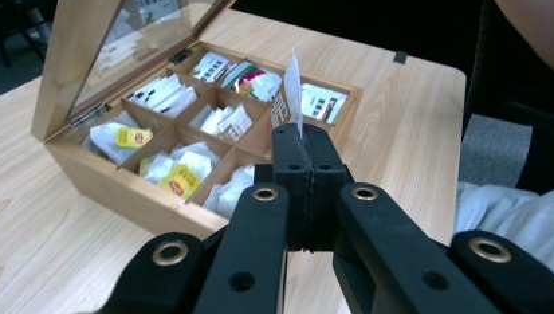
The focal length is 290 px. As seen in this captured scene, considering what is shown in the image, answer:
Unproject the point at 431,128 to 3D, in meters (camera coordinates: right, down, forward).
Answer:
(0.217, -0.041, 0.408)

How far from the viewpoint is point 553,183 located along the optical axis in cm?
42.4

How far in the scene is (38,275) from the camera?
0.246 m

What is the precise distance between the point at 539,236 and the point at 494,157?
4.094 ft

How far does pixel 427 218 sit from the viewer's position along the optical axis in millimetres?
306

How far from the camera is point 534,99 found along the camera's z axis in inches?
15.95

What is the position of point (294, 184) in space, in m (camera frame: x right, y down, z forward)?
(0.005, 0.008, 0.082)

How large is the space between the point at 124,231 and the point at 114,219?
19 mm

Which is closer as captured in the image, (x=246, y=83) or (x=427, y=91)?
(x=246, y=83)

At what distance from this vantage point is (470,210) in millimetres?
365

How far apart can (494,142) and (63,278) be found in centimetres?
167.9

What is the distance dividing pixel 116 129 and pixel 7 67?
2.078 m

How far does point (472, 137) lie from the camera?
4.609 feet

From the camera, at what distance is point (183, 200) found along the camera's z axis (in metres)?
0.218

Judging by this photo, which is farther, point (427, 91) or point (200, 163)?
point (427, 91)

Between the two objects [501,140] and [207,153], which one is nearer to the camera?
[207,153]

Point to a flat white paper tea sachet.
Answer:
(291, 95)

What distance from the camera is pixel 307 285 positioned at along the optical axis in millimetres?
254
